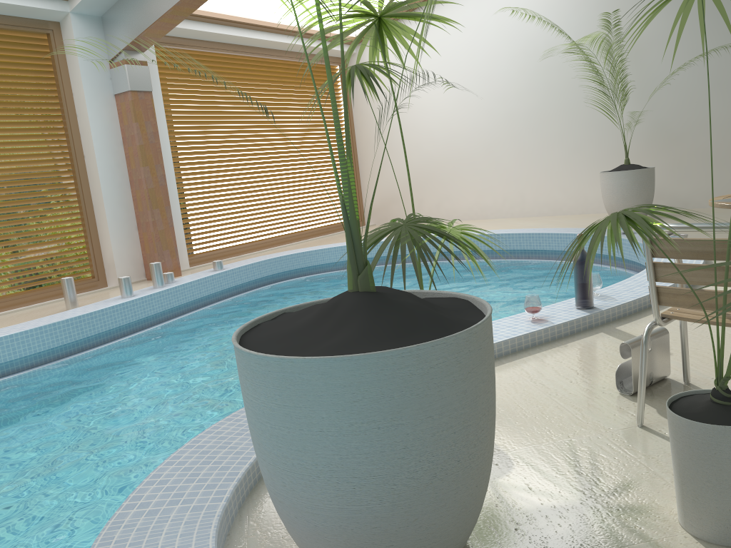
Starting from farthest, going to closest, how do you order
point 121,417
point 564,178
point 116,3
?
point 564,178 > point 116,3 > point 121,417

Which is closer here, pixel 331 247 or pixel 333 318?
pixel 333 318

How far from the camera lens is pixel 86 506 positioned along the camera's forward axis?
106 inches

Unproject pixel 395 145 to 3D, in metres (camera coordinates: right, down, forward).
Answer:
(0.52, -2.24, 11.07)

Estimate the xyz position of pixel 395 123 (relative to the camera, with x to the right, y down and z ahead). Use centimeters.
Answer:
(51, -262, 1098)

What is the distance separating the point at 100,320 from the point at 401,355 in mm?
4892

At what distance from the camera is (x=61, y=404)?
4112 mm

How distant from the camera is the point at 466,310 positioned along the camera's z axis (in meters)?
1.68

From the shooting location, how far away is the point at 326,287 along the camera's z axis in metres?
7.25

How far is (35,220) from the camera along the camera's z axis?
7081 mm

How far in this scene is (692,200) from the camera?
8.57 meters

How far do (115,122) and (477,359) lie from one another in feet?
22.8

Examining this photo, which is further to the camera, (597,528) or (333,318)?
(597,528)

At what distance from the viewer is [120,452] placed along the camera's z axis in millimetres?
3238

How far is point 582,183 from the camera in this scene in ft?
30.7

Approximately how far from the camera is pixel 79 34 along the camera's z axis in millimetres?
6974

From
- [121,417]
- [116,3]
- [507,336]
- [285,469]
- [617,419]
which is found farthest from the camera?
[116,3]

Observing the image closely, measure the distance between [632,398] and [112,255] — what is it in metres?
6.28

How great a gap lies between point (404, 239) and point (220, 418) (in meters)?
1.95

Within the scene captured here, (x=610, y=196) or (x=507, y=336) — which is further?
(x=610, y=196)

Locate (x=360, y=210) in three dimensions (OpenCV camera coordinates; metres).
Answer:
(-0.09, -1.16, 11.64)

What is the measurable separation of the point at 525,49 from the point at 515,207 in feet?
7.80

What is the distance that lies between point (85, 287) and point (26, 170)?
4.71 feet
